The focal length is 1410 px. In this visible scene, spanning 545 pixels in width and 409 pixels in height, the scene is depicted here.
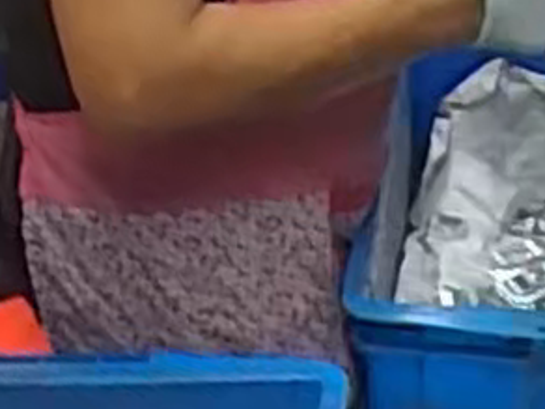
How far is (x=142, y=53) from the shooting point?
0.787 metres

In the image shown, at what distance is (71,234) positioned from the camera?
925 millimetres

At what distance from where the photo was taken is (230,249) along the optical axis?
0.932 meters

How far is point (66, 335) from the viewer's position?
0.953m

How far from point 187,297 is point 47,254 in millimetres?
98

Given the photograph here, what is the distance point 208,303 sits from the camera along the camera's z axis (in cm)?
94.2

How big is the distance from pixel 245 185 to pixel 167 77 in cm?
12.3

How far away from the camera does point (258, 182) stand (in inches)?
35.66

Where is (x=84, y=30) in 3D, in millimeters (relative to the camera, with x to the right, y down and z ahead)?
(-106, -98, 795)

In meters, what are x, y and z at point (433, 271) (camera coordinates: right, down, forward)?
(0.136, 0.056, 1.189)

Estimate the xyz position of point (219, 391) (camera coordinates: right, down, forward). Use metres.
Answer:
(-0.032, 0.111, 0.850)

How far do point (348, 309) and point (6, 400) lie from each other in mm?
225

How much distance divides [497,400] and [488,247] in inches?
11.70

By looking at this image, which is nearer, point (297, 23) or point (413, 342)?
point (297, 23)

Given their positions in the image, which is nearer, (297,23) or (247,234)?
(297,23)

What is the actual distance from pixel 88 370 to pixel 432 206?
0.497 m

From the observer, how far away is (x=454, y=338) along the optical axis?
2.983 feet

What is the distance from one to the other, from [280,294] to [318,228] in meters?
0.051

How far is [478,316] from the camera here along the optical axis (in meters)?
0.902

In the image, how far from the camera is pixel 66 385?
86.2cm

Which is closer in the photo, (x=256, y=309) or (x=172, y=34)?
(x=172, y=34)
